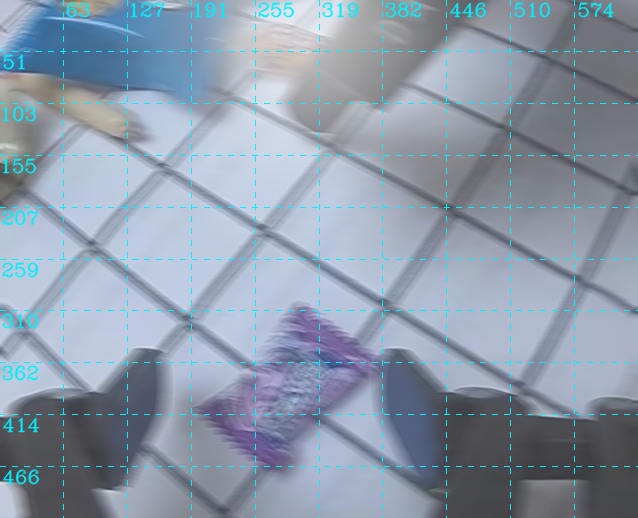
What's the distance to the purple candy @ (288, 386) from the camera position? Roughly 171 mm.
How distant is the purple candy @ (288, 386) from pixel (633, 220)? Roughly 121 mm.
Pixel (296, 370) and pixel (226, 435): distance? Roughly 27 mm.
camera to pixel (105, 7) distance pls Roughly 210 mm.
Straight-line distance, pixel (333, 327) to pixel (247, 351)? Roughly 27 mm.
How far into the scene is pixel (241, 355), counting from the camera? Roughly 187 mm.
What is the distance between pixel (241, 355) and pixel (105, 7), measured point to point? Roughly 134 mm.
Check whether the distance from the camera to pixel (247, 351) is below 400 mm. Yep.
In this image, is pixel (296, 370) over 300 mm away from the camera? Nope.
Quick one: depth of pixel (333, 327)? Roughly 183 mm.
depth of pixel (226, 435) Roughly 170 mm.
